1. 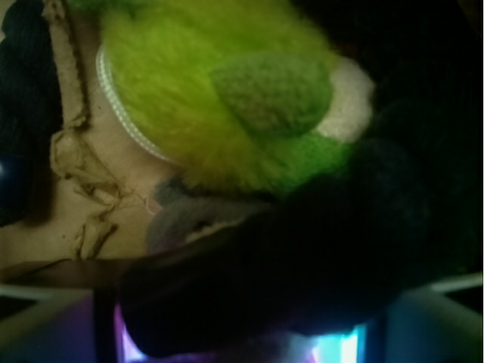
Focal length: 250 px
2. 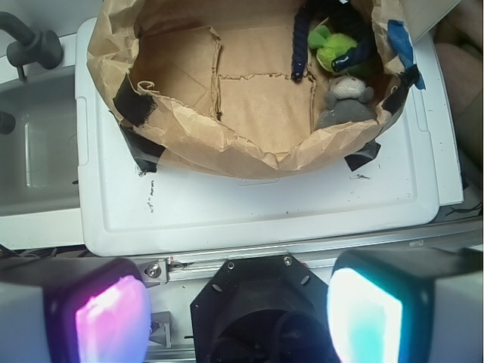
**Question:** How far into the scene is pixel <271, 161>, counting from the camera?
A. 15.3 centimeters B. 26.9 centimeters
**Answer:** A. 15.3 centimeters

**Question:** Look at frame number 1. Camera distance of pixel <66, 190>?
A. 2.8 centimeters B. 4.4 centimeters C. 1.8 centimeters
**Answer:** B. 4.4 centimeters

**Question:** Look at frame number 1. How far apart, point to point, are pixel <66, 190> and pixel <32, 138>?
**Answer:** 1.1 centimeters

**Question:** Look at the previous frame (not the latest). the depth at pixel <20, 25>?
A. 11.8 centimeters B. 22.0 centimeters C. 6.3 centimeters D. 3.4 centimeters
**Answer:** D. 3.4 centimeters

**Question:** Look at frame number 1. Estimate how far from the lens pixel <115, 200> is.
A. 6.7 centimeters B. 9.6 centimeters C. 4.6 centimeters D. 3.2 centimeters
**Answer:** C. 4.6 centimeters

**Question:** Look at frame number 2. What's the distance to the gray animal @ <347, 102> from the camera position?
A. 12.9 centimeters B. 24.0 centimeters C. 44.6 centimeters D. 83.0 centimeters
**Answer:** B. 24.0 centimeters

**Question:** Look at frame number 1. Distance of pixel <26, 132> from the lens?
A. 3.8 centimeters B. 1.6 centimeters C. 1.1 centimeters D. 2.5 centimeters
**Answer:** A. 3.8 centimeters

